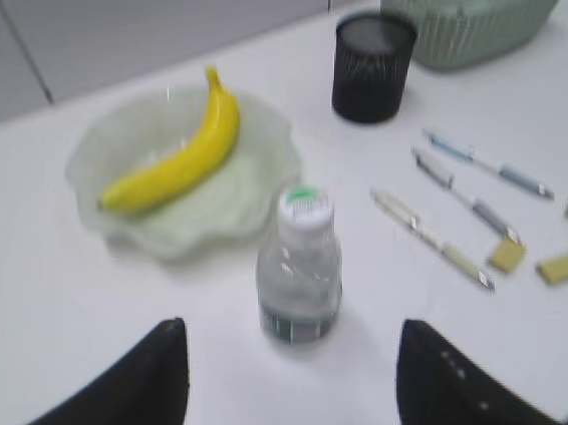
For the bottle, the width is 5cm.
In camera coordinates, the bottle has a depth of 29cm.
